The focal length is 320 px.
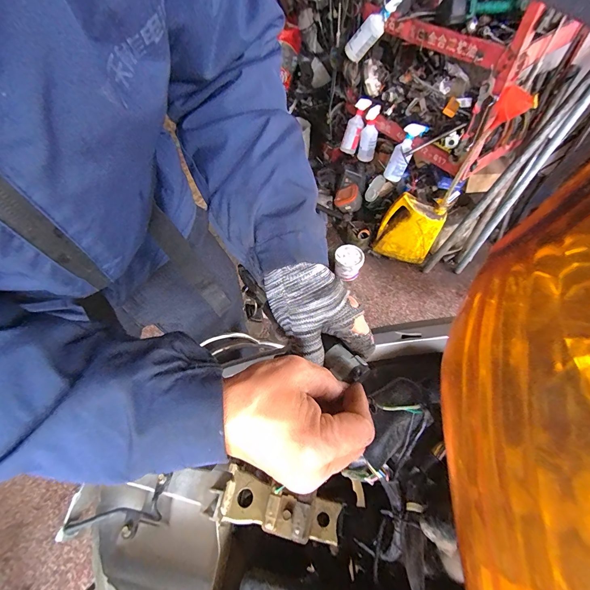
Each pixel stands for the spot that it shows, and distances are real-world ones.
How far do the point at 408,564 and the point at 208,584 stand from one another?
274 mm

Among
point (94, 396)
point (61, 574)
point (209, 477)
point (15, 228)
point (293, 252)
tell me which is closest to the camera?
point (15, 228)

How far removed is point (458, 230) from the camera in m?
1.24

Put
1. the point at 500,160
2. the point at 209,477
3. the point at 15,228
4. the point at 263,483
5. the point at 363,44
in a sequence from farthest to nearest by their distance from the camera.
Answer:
1. the point at 500,160
2. the point at 363,44
3. the point at 209,477
4. the point at 263,483
5. the point at 15,228

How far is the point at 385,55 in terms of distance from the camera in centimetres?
143.5

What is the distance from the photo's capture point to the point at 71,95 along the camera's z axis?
0.13 metres

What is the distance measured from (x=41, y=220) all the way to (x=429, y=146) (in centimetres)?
132.4

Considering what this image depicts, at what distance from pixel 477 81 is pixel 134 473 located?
163.4 cm

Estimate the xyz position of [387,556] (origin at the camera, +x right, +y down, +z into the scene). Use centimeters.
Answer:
(8.1, 22.9, 27.7)

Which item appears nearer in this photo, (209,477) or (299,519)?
(299,519)

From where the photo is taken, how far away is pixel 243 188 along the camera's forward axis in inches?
10.26

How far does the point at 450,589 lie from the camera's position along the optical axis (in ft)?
0.77

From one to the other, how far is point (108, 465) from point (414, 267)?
136.8 centimetres

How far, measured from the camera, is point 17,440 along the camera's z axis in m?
0.18

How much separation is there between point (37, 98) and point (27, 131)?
0.041 feet

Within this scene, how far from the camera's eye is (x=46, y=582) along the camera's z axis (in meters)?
0.85

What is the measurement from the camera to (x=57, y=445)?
0.603 ft

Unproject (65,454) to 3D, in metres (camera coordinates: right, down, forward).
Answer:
(-0.138, 0.096, 0.189)

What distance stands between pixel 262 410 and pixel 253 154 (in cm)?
19.9

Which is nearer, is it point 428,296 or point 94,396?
point 94,396

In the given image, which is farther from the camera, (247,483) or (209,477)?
(209,477)

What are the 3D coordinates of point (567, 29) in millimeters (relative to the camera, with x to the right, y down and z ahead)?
(748, -727, 864)

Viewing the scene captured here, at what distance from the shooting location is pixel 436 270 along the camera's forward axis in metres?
1.37
